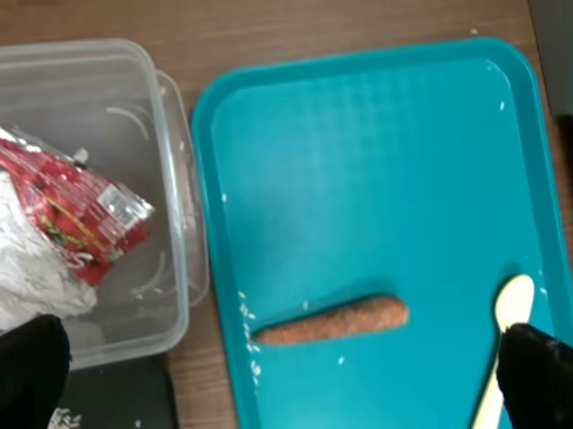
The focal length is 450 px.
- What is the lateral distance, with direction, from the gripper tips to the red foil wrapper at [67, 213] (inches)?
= left: 6
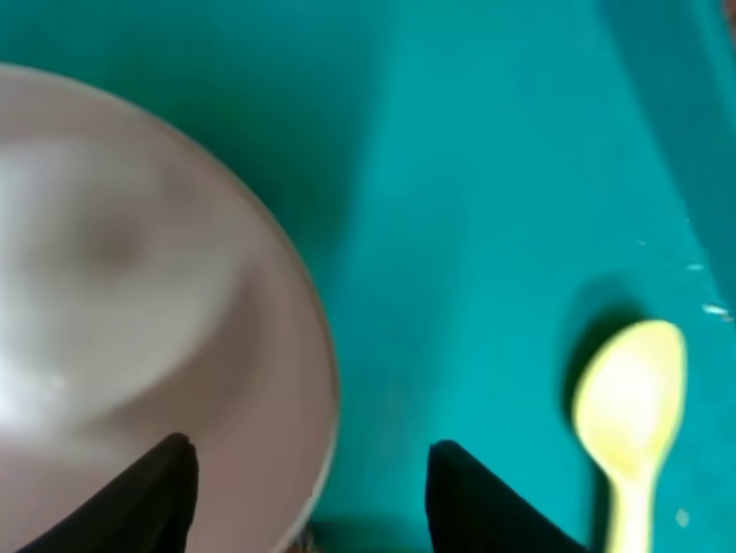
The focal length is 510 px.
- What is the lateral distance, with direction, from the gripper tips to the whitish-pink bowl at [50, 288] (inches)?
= left: 3
